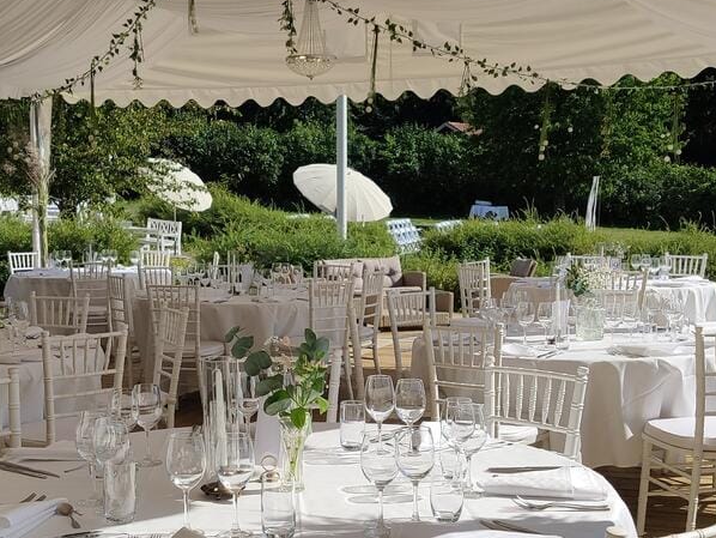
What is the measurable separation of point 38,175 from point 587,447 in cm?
829

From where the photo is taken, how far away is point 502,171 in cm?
2530

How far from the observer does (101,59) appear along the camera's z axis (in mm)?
10178

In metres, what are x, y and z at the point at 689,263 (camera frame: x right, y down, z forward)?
(3.44, -0.05, 11.70)

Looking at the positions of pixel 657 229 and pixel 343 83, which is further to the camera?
pixel 657 229

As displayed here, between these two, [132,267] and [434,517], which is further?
[132,267]

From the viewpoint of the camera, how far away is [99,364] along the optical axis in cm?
551

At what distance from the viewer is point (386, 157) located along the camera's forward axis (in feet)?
87.8

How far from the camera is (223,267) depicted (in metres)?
12.4

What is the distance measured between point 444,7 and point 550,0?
74 centimetres

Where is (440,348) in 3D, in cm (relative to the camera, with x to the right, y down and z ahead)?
(42, 41, 565)

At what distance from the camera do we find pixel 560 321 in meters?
6.18

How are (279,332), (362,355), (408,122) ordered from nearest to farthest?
(279,332), (362,355), (408,122)

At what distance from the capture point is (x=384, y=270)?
508 inches

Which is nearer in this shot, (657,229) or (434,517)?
(434,517)

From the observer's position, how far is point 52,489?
2.95m

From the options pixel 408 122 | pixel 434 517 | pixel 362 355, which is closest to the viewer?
pixel 434 517

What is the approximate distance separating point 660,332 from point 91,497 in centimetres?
438

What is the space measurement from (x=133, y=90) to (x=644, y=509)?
8035mm

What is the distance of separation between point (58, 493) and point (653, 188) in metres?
21.6

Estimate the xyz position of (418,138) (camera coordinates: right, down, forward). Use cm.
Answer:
(143, -312, 2677)

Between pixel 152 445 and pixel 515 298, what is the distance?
393 cm

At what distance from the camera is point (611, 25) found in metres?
8.79
